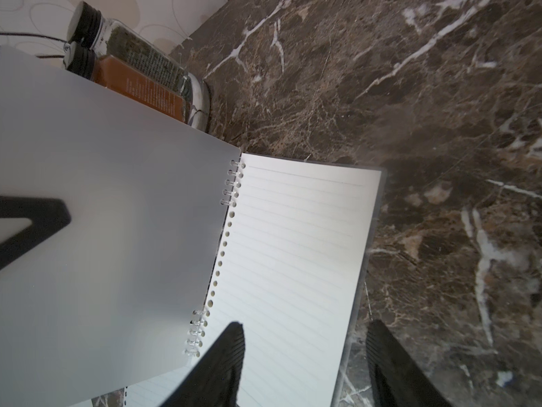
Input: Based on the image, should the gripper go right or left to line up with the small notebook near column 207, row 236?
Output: left
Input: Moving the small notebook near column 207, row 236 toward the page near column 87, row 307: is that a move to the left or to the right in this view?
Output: left
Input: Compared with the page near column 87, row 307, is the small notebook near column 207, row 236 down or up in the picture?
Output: up
